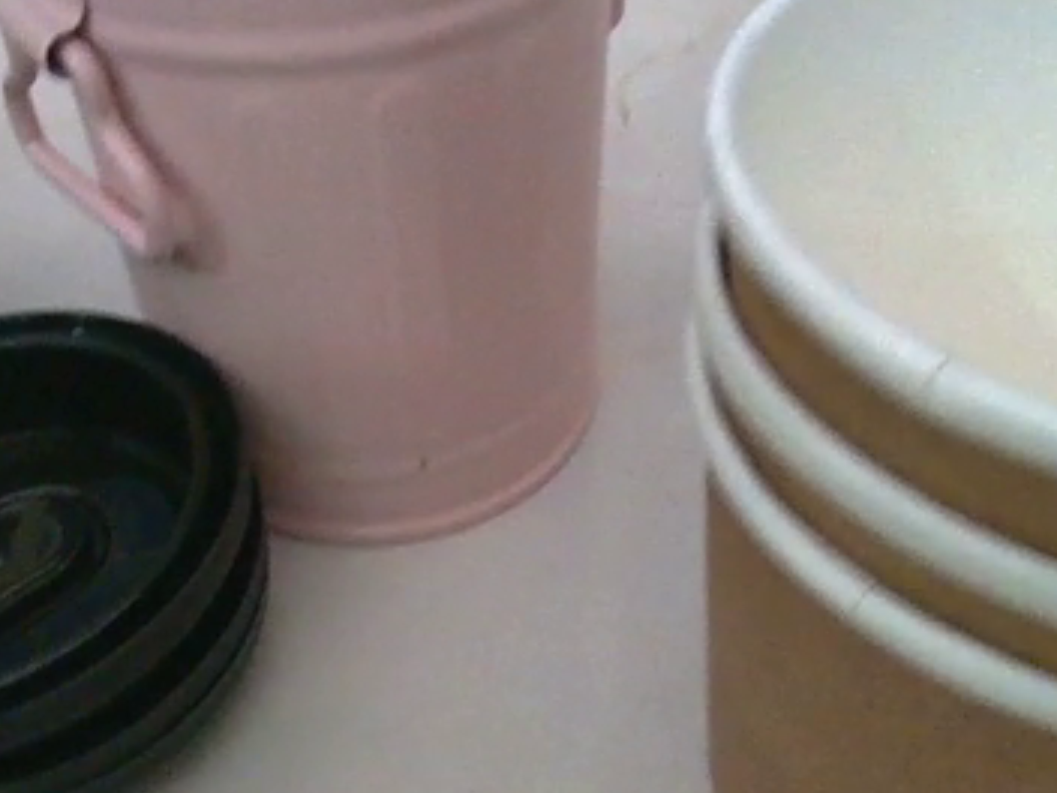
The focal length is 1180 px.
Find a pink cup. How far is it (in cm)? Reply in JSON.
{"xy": [340, 109], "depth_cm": 16.1}
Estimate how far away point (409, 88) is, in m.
0.161
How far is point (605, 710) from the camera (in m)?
0.197
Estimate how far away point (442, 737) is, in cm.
19.6
